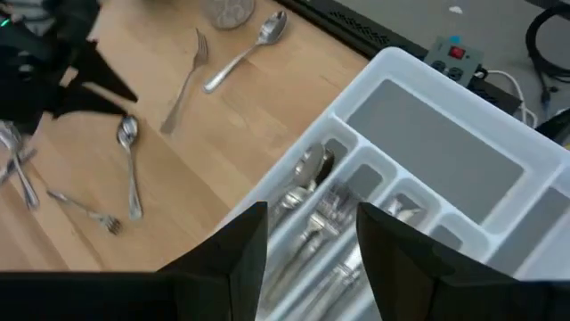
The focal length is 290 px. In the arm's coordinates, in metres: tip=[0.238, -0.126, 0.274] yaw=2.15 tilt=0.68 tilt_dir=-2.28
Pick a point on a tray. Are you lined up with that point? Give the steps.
Tray: at (437, 134)
Spot straight below the gripper: (342, 238)
Gap right in the picture ≈ 0.132 m
Gap up in the picture ≈ 0.135 m
Picture right, in the arm's axes = (cos(yaw), sin(yaw)) = (cos(2.15), sin(2.15)) = (-0.547, 0.837)
Picture up, in the arm's axes = (-sin(yaw), cos(yaw)) = (-0.837, -0.547)
Move = gap right * picture right + gap up * picture up = 0.132 * (-0.547, 0.837) + 0.135 * (-0.837, -0.547) = (-0.185, 0.037) m
Target = tip + move = (0.238, -0.126) + (-0.185, 0.037) = (0.053, -0.089) m
Distance to move = sqrt((-0.185)^2 + 0.037^2) = 0.189 m
Lined up (within 0.02 m)? 0.189 >= 0.02, so no
